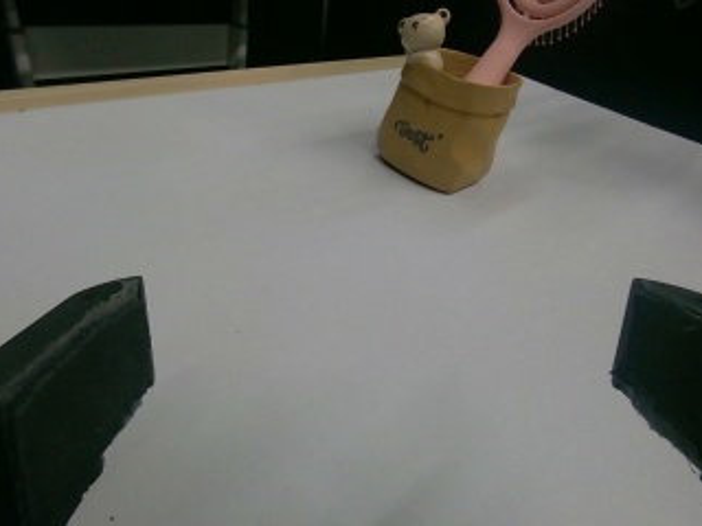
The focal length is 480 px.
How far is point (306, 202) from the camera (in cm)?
29.5
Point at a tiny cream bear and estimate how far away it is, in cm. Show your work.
Position in the image: (422, 27)
Opposite edges: (397, 30), (445, 39)
Apparent size = √((445 − 397)² + (39 − 30)²) = 49 px
Real size ≈ 3.1 cm
Distance from the camera = focal length × real size / apparent size = 480 × 3.1 / 49 = 30.4 cm
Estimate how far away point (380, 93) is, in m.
0.503
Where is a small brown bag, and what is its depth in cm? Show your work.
Position in the image: (448, 112)
Opposite edges: (393, 98), (497, 140)
Apparent size = √((497 − 393)² + (140 − 98)²) = 112 px
Real size ≈ 7.6 cm
Distance from the camera = focal length × real size / apparent size = 480 × 7.6 / 112 = 32.6 cm
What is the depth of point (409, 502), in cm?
15.6
